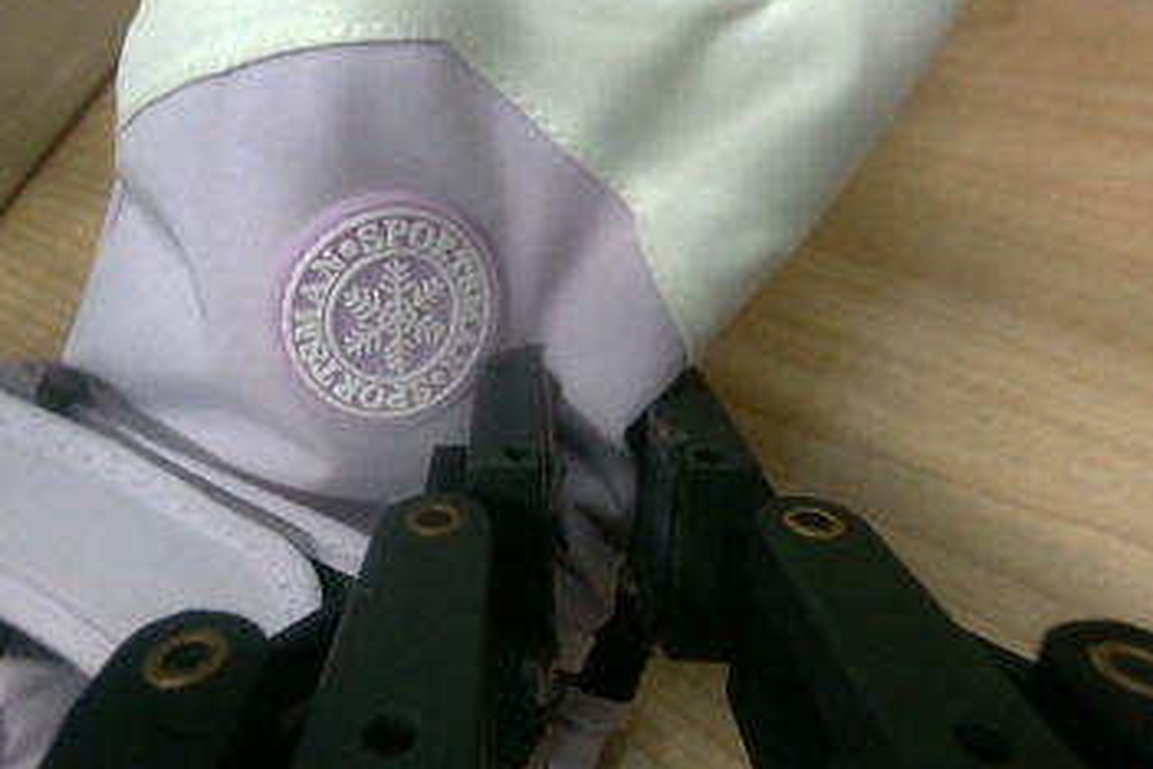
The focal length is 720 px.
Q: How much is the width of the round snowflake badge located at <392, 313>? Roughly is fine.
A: Maybe 25 mm.
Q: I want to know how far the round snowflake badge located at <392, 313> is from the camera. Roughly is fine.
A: About 88 mm from the camera.
